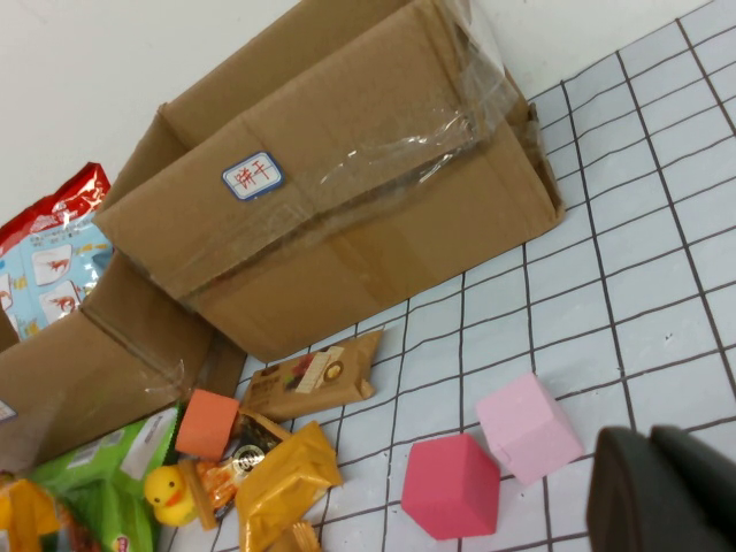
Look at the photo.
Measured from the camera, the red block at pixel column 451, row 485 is 34.3 centimeters away.
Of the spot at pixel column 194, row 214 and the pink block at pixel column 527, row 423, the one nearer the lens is the pink block at pixel column 527, row 423.
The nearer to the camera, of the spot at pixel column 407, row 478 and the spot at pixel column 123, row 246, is the spot at pixel column 407, row 478.
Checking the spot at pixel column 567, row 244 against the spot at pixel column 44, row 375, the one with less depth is the spot at pixel column 567, row 244.
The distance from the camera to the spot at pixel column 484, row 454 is 36.5 centimeters.
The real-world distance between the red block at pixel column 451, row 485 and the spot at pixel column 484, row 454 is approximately 3.2 centimeters.
